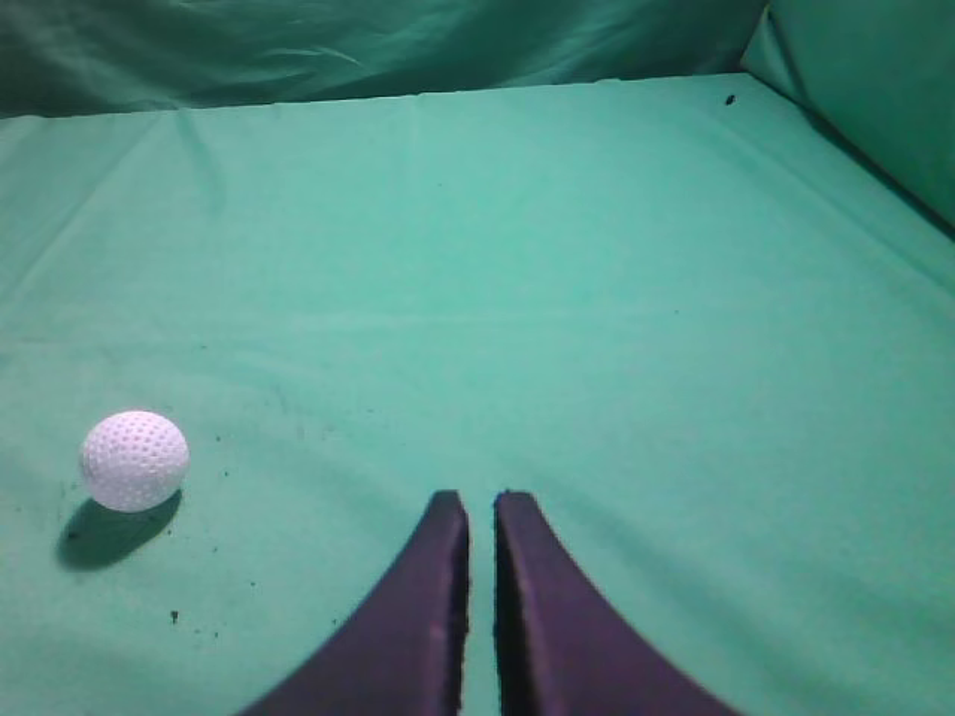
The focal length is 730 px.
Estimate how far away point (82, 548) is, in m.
0.28
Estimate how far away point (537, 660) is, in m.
0.07
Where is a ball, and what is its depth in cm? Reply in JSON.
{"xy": [135, 455], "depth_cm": 27.2}
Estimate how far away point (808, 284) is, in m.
0.39
